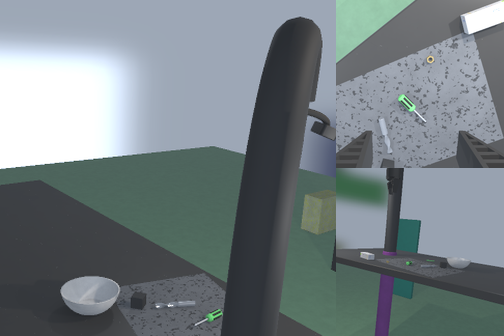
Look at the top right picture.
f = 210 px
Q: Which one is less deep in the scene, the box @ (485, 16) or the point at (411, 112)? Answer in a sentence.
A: The box @ (485, 16) is nearer.
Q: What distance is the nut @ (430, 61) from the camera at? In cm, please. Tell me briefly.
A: Around 41.5 centimetres.
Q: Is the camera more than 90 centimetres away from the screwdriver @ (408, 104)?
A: no
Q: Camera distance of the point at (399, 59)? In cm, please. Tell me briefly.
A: Around 41.2 centimetres.
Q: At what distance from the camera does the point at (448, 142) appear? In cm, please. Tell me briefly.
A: Close to 49.4 centimetres.
